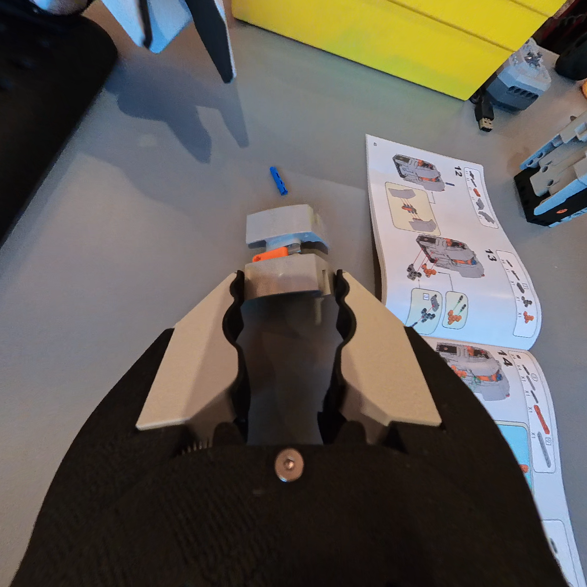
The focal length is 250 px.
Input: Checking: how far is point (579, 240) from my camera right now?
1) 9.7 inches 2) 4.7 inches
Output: 1
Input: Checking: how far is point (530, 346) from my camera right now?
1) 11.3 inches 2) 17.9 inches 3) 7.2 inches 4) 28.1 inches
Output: 3
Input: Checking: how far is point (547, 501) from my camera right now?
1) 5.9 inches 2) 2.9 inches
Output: 1
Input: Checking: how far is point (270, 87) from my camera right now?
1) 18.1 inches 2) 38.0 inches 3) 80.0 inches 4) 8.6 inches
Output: 4
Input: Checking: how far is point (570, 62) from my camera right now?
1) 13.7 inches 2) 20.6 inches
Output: 1
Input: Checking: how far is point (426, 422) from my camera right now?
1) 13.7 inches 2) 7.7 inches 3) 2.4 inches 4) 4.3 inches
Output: 3
